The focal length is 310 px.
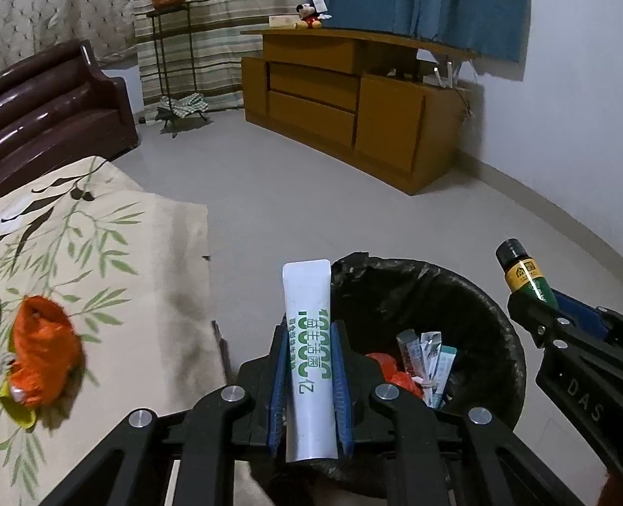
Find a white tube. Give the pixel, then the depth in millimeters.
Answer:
(308,333), 114 millimeters

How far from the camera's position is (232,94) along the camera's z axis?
2.135 meters

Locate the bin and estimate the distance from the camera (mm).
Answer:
(498, 318), 266 mm

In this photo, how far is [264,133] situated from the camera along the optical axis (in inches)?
72.96

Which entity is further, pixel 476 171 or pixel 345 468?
pixel 476 171

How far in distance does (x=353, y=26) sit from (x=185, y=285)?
1.972m

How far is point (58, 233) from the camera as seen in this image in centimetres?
20.7

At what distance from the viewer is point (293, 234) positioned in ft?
3.727

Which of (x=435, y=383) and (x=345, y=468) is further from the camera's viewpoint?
(x=435, y=383)

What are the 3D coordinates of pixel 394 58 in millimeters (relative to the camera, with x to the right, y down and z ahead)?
(392, -921, 1193)

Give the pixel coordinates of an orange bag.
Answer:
(41, 348)

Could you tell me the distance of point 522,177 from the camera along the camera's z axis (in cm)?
130.7

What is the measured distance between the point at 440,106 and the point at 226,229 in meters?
1.011

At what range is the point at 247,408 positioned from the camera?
0.074m

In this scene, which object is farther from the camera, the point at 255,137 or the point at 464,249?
the point at 255,137

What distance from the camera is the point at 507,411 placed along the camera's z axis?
20.5cm

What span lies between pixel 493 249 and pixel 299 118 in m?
1.214

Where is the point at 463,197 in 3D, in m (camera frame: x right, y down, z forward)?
(0.755, -0.280, 1.362)

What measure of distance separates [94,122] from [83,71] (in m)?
0.695

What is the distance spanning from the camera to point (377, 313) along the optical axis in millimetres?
339
